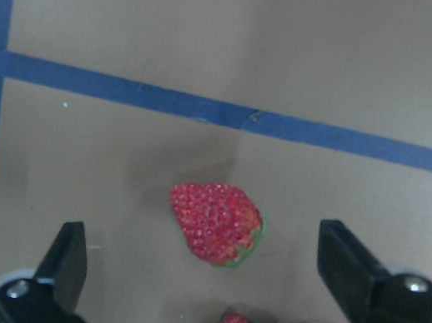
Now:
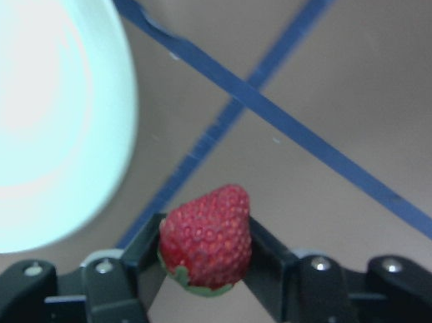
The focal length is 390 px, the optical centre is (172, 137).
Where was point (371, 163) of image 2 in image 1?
[202, 82]
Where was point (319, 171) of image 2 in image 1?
[144, 120]
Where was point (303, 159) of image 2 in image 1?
[115, 114]
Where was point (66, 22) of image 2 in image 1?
out of view
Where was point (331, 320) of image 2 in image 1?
on the gripper
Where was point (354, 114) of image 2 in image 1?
[143, 26]
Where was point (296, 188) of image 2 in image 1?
[130, 155]
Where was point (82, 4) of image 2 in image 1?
out of view
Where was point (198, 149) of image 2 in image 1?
out of view
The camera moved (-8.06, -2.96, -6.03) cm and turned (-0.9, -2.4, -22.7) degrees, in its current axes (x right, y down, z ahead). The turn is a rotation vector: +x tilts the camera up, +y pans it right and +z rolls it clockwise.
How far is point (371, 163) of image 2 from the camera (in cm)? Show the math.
In image 1: (202, 82)
Lens distortion: small
With the camera's turn undone = (202, 82) rotated by (0.9, 2.4, 22.7) degrees = (238, 95)
Disparity in x = 238 - 371 = -133 px
Pixels from centre = 238 - 172 = 66 px
Depth = (focal length * move right - pixels from centre * move ahead) / disparity = (390 * (-8.06) - 66 * (-6.03)) / (-133) = (-3143.4 - (-397.98)) / (-133) = -2745.42 / (-133) = 20.6 cm
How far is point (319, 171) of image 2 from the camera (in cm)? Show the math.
In image 1: (144, 120)
Lens distortion: small
With the camera's turn undone = (144, 120) rotated by (0.9, 2.4, 22.7) degrees = (170, 108)
Disparity in x = 170 - 319 = -149 px
Pixels from centre = 170 - 172 = -2 px
Depth = (focal length * move right - pixels from centre * move ahead) / disparity = (390 * (-8.06) - (-2) * (-6.03)) / (-149) = (-3143.4 - 12.06) / (-149) = -3155.46 / (-149) = 21.2 cm
